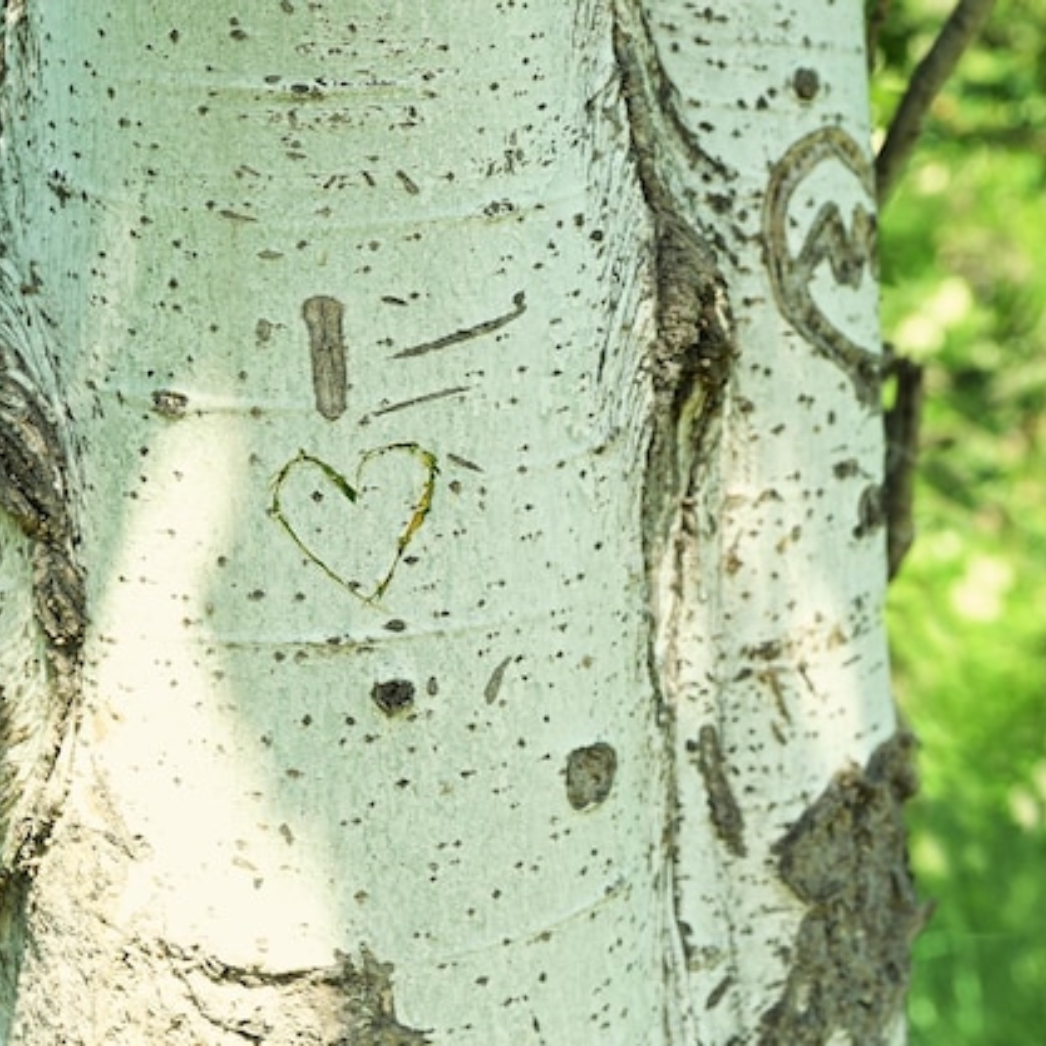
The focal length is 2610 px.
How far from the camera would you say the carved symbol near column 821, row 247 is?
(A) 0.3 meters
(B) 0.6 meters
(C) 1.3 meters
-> C
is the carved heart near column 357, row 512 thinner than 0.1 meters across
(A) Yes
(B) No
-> A
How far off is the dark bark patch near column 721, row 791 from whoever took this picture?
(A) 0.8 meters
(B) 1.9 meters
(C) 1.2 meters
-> C
